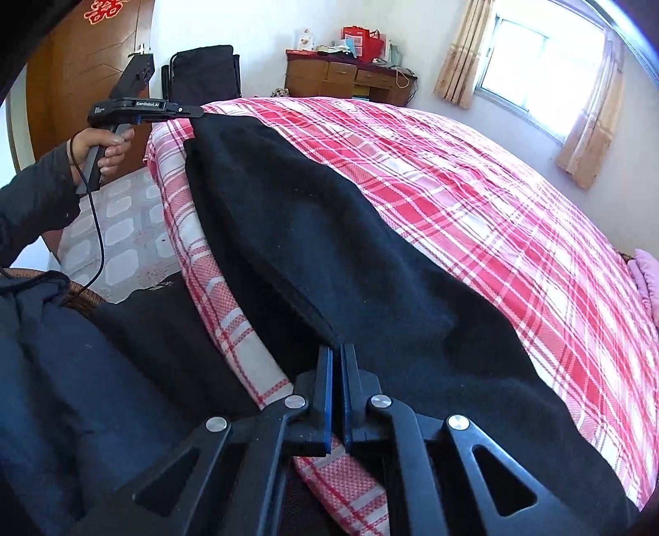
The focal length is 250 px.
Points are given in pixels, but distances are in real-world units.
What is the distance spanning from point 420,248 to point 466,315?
0.318ft

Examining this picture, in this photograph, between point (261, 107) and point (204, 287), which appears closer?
point (204, 287)

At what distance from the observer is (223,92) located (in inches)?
54.25

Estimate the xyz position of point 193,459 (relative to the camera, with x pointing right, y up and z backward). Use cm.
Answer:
(-3.8, -4.8, -4.9)

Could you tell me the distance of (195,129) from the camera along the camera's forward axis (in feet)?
0.860

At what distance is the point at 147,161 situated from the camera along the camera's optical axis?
35.8 centimetres

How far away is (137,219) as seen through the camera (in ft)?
3.227

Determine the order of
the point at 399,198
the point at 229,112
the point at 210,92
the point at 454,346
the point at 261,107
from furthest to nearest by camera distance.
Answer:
the point at 210,92 > the point at 261,107 > the point at 229,112 > the point at 399,198 > the point at 454,346

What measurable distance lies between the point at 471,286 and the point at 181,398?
0.275m

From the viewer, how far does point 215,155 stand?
223 millimetres

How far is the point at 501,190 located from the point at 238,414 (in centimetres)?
63.1

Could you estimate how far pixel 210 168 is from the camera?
8.33 inches

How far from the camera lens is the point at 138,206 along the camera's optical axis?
1.041 meters

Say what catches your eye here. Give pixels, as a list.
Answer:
- door (82,74)
- black chair (202,70)

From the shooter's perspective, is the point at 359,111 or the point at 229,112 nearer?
the point at 229,112

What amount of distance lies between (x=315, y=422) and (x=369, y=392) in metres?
0.023

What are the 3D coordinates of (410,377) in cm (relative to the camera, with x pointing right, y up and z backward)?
(4.6, -5.5, -13.6)

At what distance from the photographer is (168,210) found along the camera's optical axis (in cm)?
24.6
